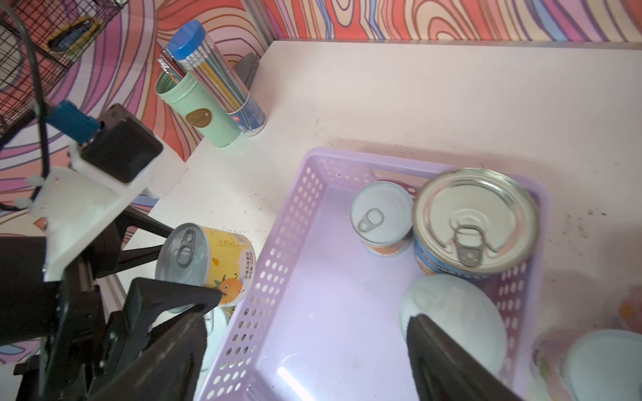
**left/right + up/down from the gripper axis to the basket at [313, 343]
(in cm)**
0.2 centimeters right and 20.2 centimeters down

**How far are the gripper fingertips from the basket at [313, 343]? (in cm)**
23.7 centimeters

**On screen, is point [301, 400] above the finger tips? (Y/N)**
N

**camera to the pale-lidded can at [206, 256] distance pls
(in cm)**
20.7 centimeters

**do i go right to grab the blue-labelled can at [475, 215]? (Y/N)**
Y

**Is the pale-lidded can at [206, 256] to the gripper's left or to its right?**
Left

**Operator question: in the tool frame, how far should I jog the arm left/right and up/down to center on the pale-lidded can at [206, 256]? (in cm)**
9.7 centimeters left and 4.8 centimeters down

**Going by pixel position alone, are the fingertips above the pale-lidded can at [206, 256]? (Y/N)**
N

